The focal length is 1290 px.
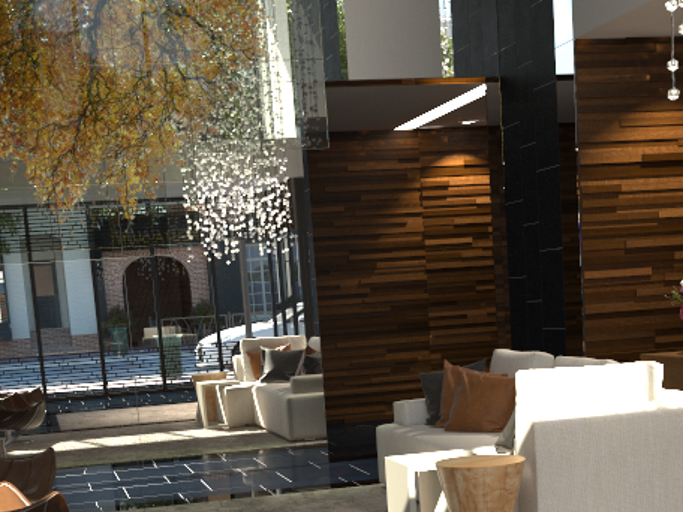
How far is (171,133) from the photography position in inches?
343

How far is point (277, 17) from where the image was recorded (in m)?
8.90

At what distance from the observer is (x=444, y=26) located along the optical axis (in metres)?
10.1

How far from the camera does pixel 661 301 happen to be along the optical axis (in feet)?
29.4

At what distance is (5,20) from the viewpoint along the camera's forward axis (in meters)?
8.50

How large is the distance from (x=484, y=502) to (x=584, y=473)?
0.56 m

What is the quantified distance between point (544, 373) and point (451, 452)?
27.1 inches

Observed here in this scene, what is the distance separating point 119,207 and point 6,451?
6.71 feet

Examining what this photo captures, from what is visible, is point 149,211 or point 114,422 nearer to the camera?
point 149,211

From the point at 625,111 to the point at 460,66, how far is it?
1.62 metres

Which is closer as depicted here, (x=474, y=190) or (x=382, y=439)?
(x=382, y=439)

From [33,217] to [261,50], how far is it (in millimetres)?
1835

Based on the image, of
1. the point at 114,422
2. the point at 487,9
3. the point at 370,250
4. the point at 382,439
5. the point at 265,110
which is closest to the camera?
the point at 382,439

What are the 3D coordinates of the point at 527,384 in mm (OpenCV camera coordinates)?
(846, 576, 5868)

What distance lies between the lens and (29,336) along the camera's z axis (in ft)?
30.6

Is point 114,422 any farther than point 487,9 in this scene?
No

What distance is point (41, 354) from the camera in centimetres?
934

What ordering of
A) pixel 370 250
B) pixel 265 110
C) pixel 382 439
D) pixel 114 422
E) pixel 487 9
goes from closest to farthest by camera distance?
pixel 382 439 → pixel 265 110 → pixel 114 422 → pixel 487 9 → pixel 370 250

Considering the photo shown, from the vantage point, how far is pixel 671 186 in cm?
902

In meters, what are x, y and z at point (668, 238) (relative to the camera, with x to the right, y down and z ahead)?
(2.23, -0.11, 9.00)

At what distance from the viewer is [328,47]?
9.93 metres

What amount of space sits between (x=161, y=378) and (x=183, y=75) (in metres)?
2.18

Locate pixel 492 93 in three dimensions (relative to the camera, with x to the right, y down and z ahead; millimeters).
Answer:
(1159, -1209, 10413)
